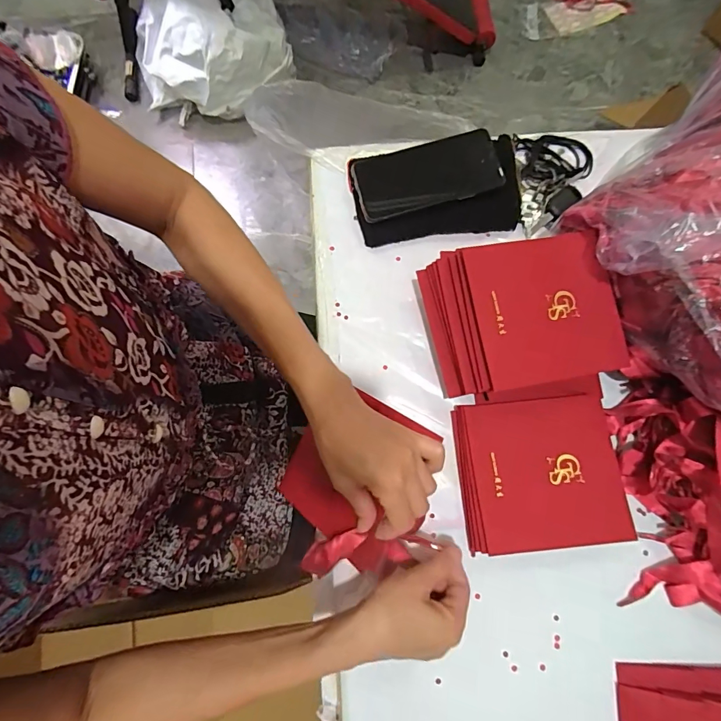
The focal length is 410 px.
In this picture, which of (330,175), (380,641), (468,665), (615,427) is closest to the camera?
(380,641)

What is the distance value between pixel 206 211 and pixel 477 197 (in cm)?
30.0

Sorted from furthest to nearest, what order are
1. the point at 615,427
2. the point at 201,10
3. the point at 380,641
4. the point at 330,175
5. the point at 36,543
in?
the point at 201,10, the point at 330,175, the point at 615,427, the point at 380,641, the point at 36,543

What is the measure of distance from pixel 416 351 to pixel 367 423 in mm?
145

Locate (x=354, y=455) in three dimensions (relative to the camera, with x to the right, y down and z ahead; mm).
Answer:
(-5, 74, 318)

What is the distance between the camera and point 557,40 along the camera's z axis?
1473 mm

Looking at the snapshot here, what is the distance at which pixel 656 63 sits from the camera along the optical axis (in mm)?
1387

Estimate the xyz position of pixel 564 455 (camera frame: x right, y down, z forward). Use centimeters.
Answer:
(20.0, 9.3, 39.9)

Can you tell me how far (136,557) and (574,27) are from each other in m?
2.037

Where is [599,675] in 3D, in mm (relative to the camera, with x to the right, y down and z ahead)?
(228, 301, 388)

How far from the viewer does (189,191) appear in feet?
1.072

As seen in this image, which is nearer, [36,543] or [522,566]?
[36,543]

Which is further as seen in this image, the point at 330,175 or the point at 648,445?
the point at 330,175

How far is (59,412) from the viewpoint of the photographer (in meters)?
0.213

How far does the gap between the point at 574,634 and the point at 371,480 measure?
0.279m

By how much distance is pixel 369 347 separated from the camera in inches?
18.07

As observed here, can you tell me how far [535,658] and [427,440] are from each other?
0.250m

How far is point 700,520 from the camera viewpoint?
1.257 ft

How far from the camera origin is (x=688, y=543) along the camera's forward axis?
399 millimetres

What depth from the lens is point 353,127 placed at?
601 mm

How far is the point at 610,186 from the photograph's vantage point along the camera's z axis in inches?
14.82

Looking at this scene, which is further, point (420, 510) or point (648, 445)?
point (648, 445)

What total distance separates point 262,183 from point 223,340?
3.797 ft
